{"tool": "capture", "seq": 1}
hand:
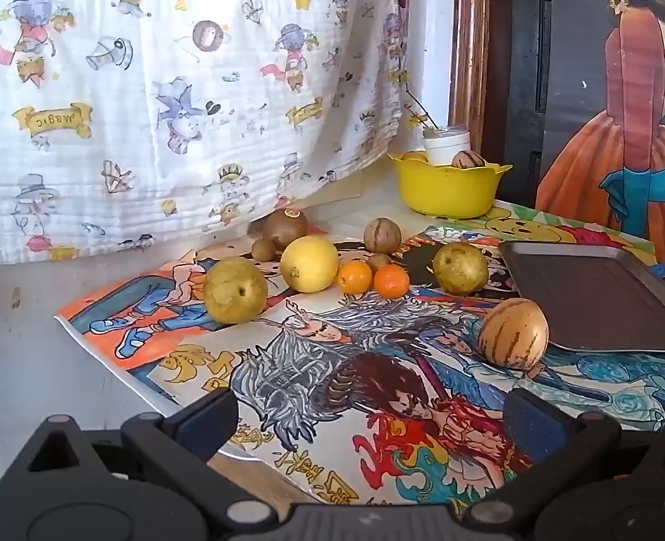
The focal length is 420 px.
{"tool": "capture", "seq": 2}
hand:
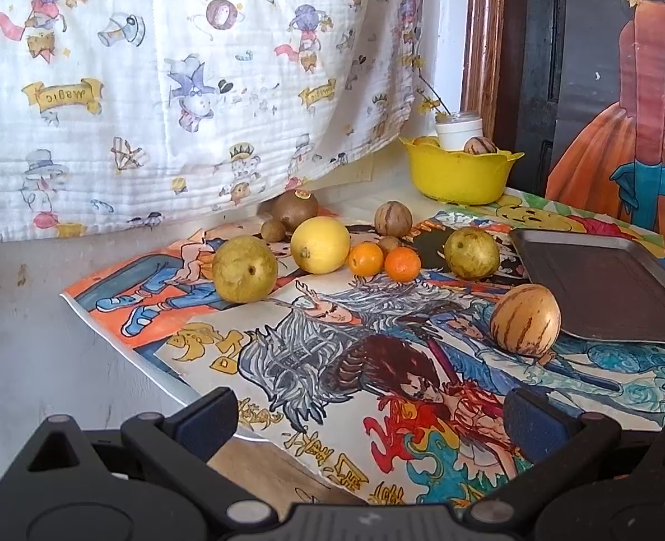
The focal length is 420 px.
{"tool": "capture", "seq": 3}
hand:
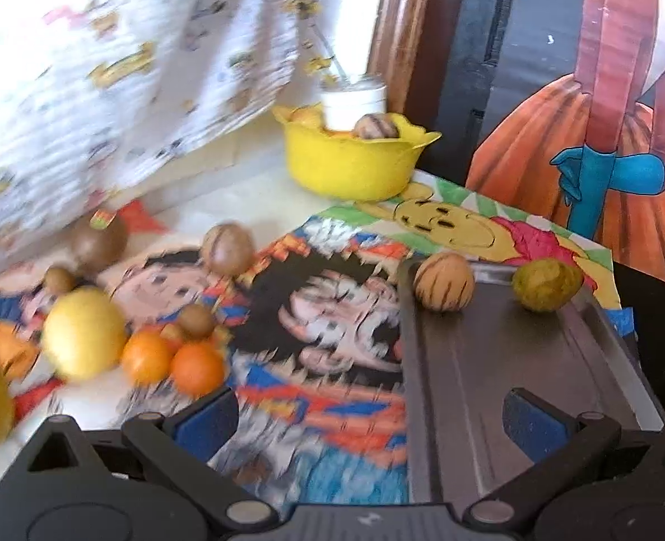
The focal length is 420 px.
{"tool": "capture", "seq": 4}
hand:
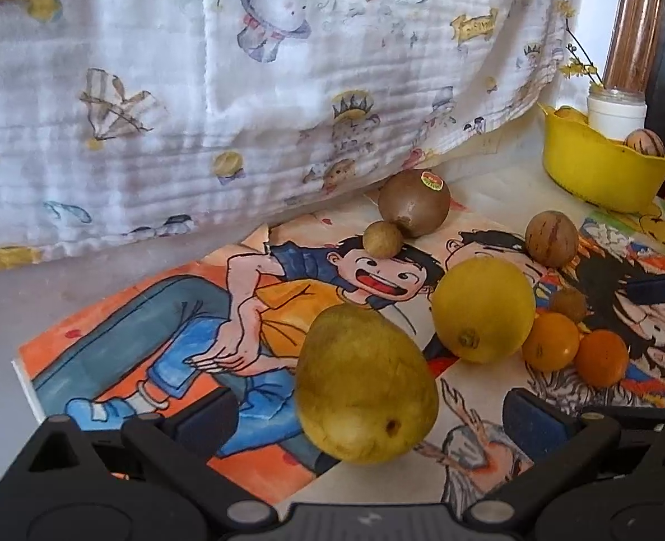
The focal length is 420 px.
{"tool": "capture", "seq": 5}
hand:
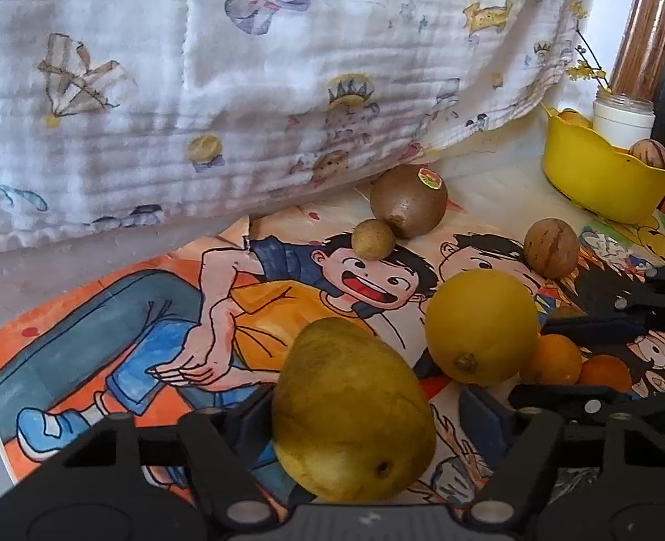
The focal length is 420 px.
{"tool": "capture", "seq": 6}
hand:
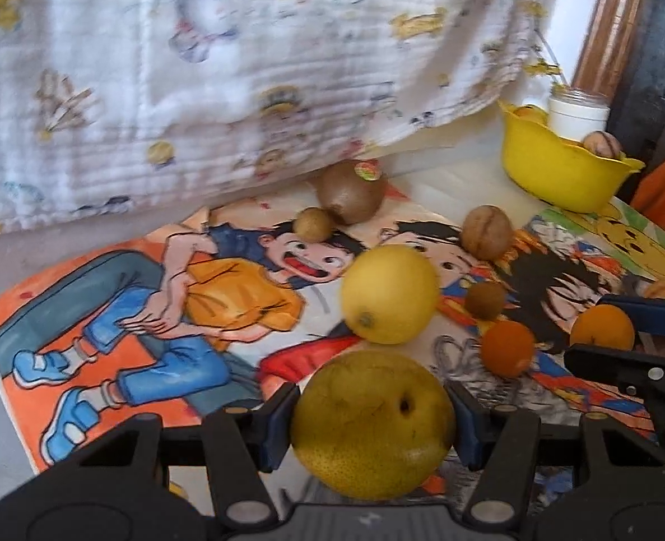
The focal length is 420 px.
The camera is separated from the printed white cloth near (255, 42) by 0.20 m.
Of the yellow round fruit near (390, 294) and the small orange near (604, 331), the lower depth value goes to the small orange.
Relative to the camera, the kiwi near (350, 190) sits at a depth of 0.32 m.
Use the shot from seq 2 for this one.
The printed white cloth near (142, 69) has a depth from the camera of 0.31 m.
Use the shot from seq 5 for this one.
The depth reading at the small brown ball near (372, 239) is 0.26 m.
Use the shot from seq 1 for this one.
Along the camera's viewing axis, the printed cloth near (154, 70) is 0.32 m out.
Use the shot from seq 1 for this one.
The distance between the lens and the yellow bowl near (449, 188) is 0.64 m.
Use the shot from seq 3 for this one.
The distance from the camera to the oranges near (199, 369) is 0.22 m.
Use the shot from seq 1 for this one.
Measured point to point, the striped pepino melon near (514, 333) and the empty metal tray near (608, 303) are 0.21 m apart.
